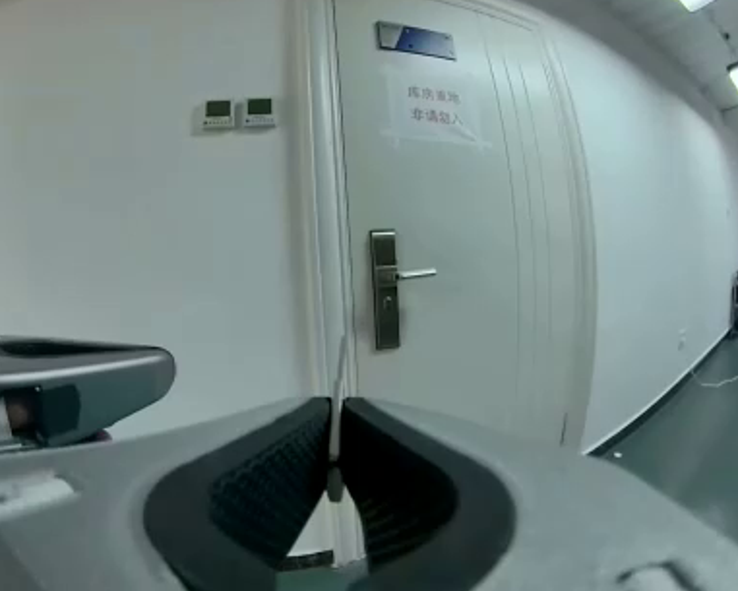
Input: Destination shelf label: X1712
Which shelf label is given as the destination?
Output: X1712
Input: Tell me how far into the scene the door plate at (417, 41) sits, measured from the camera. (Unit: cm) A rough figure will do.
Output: 70
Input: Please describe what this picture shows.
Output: A gripper holds a thin, light-coloured item in front of a closed pale door with a metal handle, a blue sign and a paper notice, with two small control panels on the wall to the left.
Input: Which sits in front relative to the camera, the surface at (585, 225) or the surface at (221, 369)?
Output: surface at (221, 369)
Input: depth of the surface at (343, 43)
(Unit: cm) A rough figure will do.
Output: 65
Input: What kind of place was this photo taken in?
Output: It is an indoor space with white walls and a grey-green floor, in front of a closed door.
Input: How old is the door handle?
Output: Can't tell from the photo.
